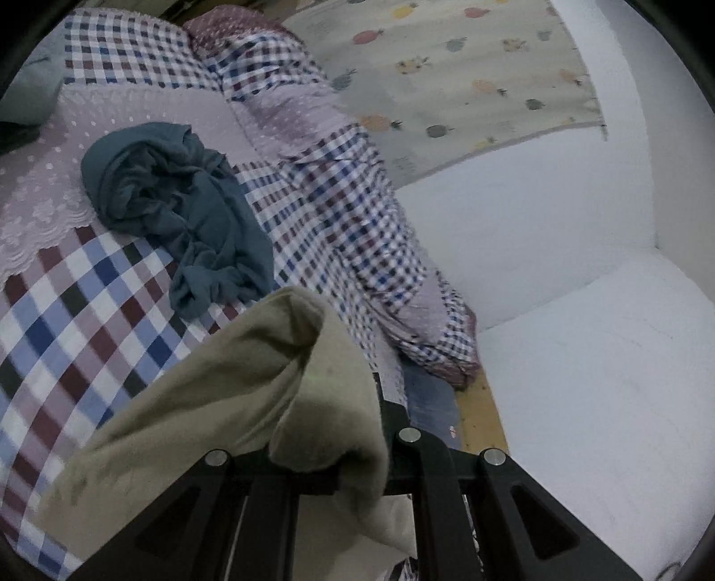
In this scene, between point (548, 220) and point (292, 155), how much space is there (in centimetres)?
141.1

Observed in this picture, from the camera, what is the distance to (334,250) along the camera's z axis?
87.9 cm

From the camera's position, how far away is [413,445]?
0.240ft

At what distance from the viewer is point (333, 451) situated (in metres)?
0.064

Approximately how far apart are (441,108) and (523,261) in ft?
3.222

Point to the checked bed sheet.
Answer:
(67,322)

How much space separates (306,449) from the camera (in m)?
0.064

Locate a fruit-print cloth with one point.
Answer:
[447,80]

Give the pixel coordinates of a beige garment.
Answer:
(214,402)

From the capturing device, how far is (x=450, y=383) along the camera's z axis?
4.241 feet

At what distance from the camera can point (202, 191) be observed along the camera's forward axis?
307mm

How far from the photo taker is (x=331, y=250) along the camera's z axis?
862 millimetres

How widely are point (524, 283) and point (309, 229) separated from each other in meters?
1.398

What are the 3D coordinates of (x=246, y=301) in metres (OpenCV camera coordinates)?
(-0.164, -0.013, 0.405)

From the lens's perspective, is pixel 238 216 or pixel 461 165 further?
pixel 461 165

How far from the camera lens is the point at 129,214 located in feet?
0.665

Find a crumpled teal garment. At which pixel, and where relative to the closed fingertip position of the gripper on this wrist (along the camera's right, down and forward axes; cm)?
(179, 201), offset (-21.8, -17.1, 14.7)

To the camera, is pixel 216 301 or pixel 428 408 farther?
pixel 428 408

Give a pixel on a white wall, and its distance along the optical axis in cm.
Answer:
(558, 246), 130.5 cm

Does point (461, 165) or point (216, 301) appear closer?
point (216, 301)

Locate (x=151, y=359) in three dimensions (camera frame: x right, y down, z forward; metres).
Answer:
(-0.198, 0.049, 0.215)

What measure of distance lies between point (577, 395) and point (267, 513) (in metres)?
1.579
